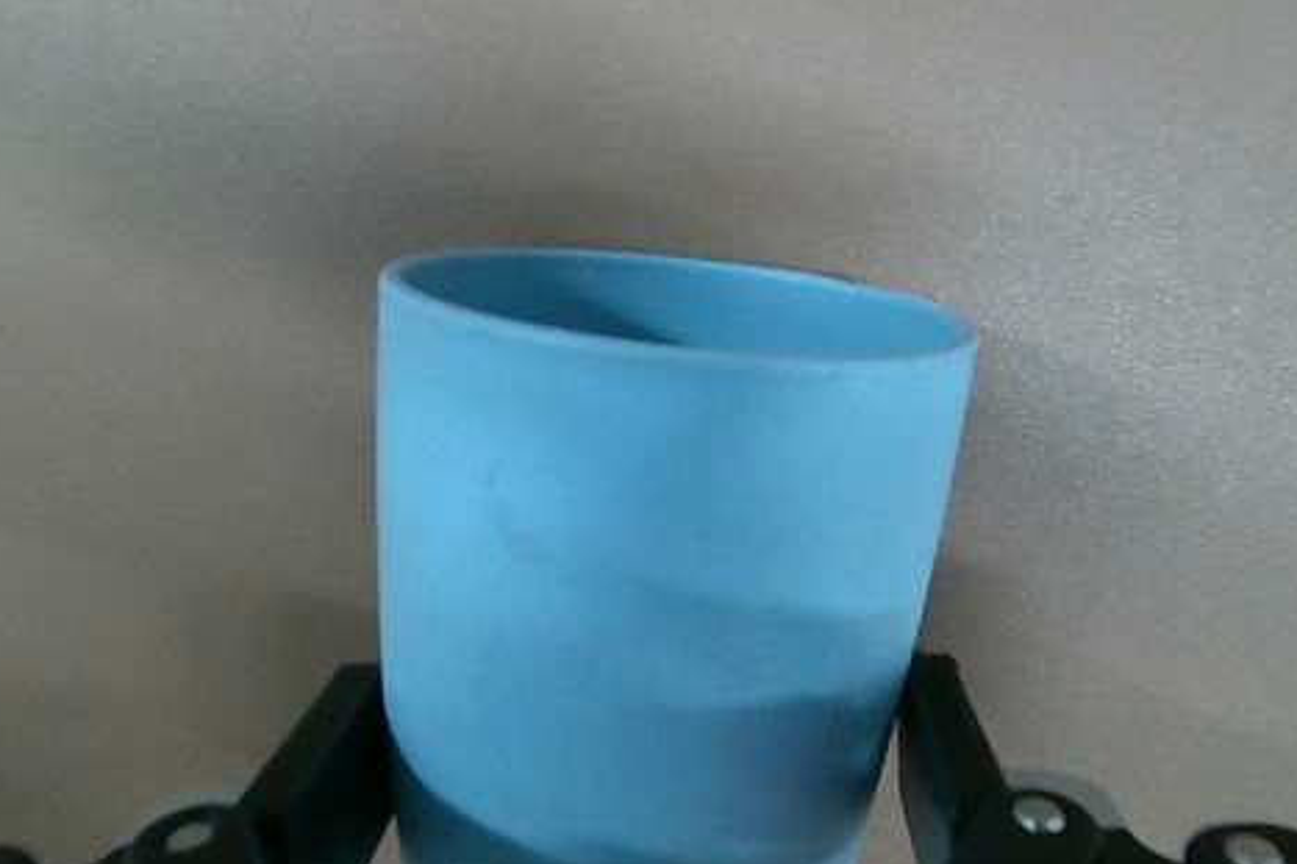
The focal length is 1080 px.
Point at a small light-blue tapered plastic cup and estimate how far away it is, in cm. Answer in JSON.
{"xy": [665, 470], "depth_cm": 11.6}
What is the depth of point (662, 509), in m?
0.118
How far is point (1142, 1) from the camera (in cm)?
17.3
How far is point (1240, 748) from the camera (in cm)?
17.7
